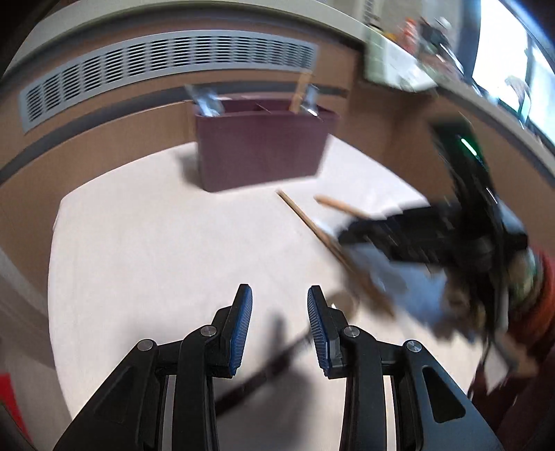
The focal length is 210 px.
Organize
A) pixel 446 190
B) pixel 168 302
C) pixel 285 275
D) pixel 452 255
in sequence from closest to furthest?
pixel 452 255 → pixel 168 302 → pixel 285 275 → pixel 446 190

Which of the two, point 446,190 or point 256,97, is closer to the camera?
point 256,97

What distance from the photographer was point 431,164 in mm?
687

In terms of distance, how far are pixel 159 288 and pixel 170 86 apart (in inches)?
12.28

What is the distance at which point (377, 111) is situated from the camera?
614mm

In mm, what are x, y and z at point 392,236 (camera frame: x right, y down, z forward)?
(88, 2, 150)

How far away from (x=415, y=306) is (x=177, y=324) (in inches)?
9.11

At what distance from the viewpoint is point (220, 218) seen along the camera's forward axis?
0.766 feet

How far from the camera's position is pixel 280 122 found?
0.226m

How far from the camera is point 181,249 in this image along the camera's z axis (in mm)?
198

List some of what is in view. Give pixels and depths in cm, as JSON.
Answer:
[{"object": "dark-handled utensil", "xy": [263, 374], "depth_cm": 13.3}]

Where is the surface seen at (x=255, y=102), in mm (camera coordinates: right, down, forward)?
(-33, -188, 262)

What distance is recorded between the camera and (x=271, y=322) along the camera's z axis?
0.535ft

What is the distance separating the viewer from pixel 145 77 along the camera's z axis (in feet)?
0.702

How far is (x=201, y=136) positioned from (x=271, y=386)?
0.810 ft

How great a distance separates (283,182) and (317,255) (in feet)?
0.424

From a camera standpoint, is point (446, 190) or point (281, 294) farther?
point (446, 190)

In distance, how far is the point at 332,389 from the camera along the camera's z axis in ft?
0.422
